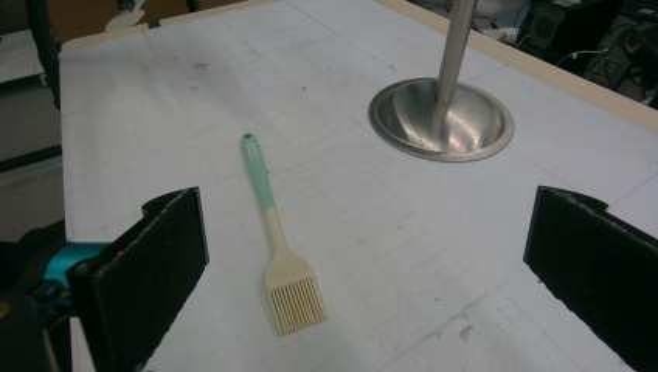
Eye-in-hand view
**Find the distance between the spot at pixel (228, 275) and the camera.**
The depth of the spot at pixel (228, 275) is 0.235 meters.

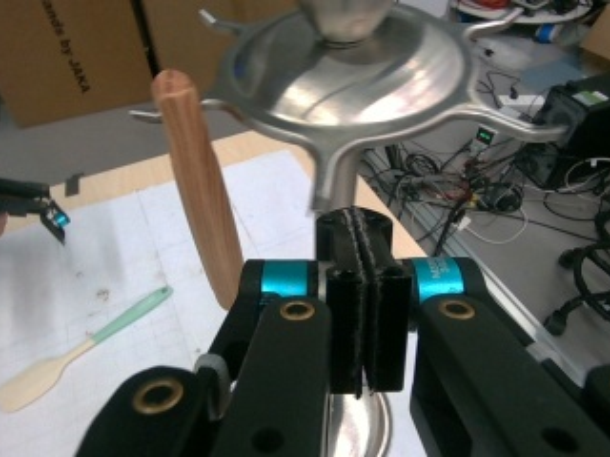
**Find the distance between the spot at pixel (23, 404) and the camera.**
The depth of the spot at pixel (23, 404) is 0.440 meters.

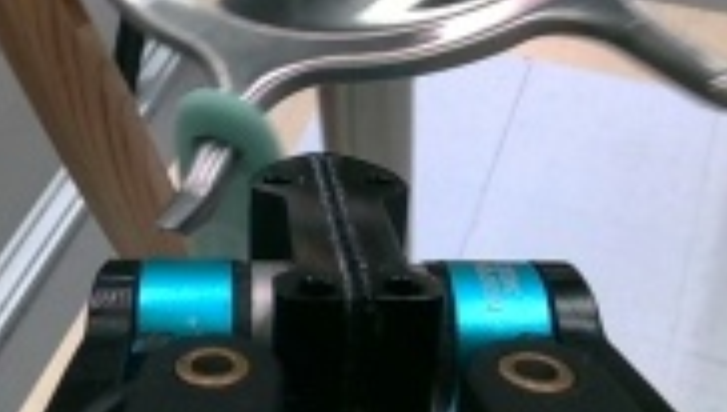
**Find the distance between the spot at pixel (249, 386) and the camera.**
The depth of the spot at pixel (249, 386) is 0.072 meters.

